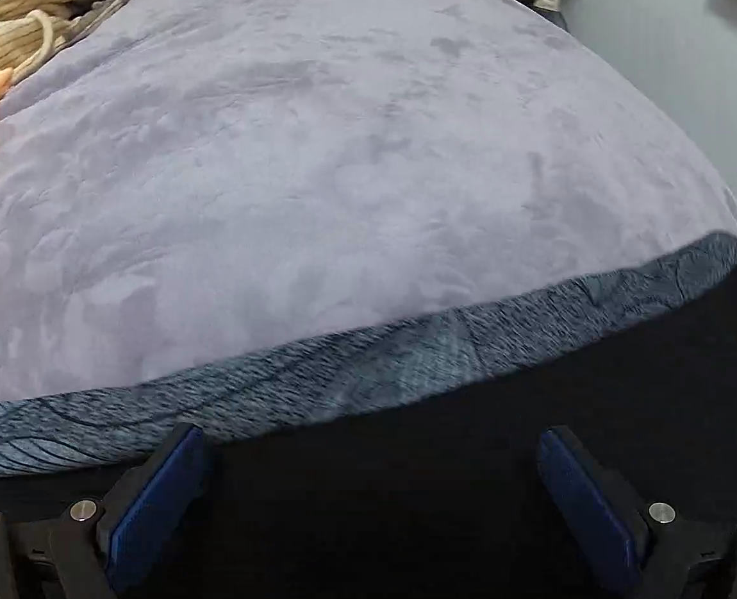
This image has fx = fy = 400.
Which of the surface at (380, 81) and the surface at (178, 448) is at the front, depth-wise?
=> surface at (178, 448)
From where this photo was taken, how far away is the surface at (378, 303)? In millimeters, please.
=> 171
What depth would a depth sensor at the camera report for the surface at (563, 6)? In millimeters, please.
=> 1139
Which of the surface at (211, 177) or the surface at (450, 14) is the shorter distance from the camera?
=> surface at (211, 177)
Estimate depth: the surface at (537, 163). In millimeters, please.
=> 233
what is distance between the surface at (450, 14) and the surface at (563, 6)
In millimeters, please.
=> 1244
